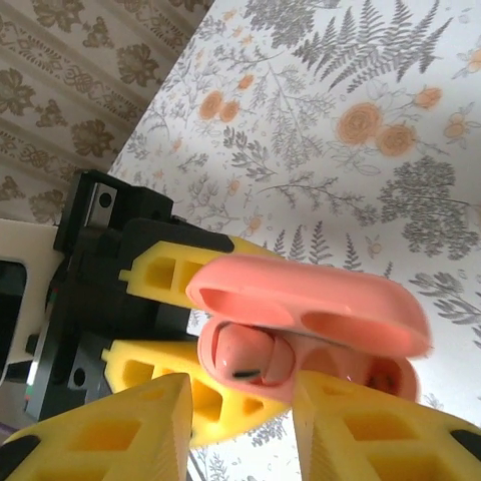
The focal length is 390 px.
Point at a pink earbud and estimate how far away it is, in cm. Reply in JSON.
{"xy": [249, 355], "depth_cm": 10.3}
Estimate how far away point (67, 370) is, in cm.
13.9
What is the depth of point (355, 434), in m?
0.072
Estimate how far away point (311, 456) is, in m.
0.074
